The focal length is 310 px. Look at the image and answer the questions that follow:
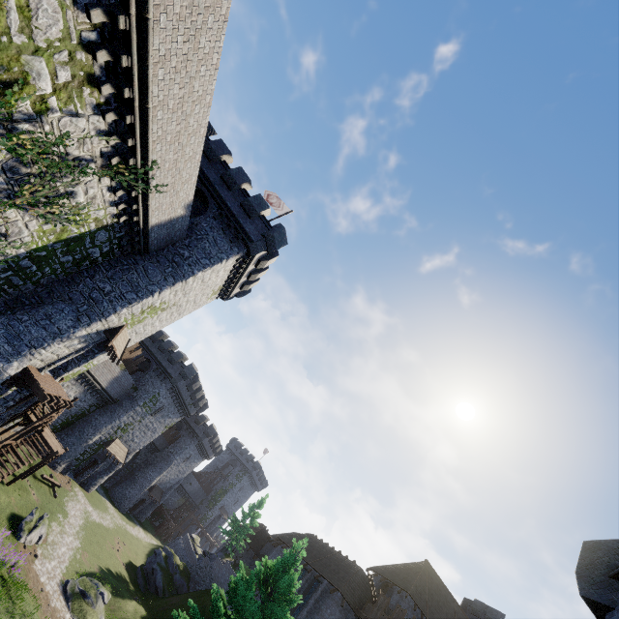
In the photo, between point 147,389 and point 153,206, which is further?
point 147,389

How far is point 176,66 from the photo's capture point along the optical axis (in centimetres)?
972

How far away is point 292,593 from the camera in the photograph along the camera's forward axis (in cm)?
1482

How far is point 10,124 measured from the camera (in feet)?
28.7

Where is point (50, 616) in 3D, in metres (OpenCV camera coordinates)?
(-14.90, 17.69, 17.83)

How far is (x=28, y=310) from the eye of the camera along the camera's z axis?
15609 millimetres

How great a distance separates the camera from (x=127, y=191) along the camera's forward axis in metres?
13.7

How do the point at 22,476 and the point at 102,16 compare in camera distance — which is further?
the point at 22,476

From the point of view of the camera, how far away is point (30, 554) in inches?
778

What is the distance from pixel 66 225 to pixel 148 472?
49.7 metres

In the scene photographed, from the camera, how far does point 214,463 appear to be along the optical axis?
78.7 metres

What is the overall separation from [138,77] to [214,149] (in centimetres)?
1413

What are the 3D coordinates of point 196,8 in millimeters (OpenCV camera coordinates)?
(-3134, -8381, 8609)

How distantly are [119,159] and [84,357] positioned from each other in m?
15.5

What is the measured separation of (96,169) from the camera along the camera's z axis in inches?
469

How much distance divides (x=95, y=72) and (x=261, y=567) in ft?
67.5

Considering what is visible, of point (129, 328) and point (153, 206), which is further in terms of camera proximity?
point (129, 328)

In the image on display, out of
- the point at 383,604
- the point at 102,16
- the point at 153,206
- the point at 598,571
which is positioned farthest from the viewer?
the point at 383,604

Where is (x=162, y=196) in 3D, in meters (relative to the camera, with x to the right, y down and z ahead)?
(-7.16, -5.50, 15.12)

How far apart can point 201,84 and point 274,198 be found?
16822 millimetres

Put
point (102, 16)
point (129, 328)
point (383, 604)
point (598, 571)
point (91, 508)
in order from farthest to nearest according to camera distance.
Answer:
point (91, 508)
point (383, 604)
point (129, 328)
point (598, 571)
point (102, 16)

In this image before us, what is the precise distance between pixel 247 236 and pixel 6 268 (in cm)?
1284

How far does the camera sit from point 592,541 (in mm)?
10289
